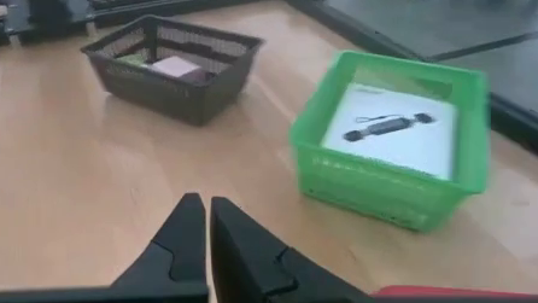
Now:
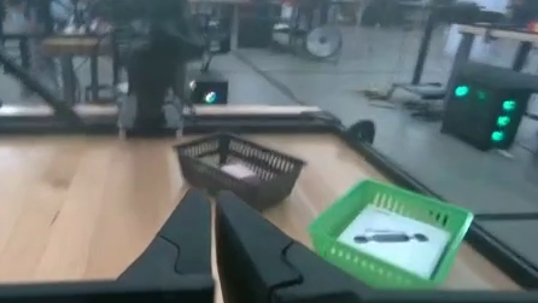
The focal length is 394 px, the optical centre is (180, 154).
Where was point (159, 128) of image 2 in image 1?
[64, 25]
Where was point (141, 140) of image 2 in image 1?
[43, 45]
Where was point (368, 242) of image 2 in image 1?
[363, 137]
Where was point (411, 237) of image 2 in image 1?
[413, 120]
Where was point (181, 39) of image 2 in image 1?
out of view
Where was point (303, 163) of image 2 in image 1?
[258, 42]
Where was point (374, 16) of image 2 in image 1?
out of view
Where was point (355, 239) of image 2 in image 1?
[346, 137]
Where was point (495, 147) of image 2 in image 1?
out of view
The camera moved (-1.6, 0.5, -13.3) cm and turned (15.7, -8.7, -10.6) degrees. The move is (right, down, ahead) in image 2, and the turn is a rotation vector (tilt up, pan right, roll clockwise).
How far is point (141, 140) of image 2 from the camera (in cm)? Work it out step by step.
In image 1: (43, 45)
Lens distortion: small
With the camera's turn undone = (43, 45) rotated by (-15.7, 8.7, 10.6) degrees = (122, 141)
Disparity in x = 122 − 141 = -19 px
Pixels from centre = 122 − 180 = -58 px
Depth = (focal length × move right − pixels from centre × move ahead) ÷ disparity = (394 × (-1.6) − (-58) × (-13.3)) ÷ (-19) = (-630.4 − 771.4) ÷ (-19) = -1401.8 ÷ (-19) = 73.8 cm
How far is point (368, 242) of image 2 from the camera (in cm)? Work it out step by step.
In image 1: (363, 137)
Lens distortion: small
With the camera's turn undone = (363, 137) rotated by (-15.7, 8.7, 10.6) degrees = (441, 295)
Disparity in x = 441 − 368 = 73 px
Pixels from centre = 441 − 180 = 261 px
Depth = (focal length × move right − pixels from centre × move ahead) ÷ disparity = (394 × (-1.6) − 261 × (-13.3)) ÷ 73 = (-630.4 − (-3471.3)) ÷ 73 = 2840.9 ÷ 73 = 38.9 cm
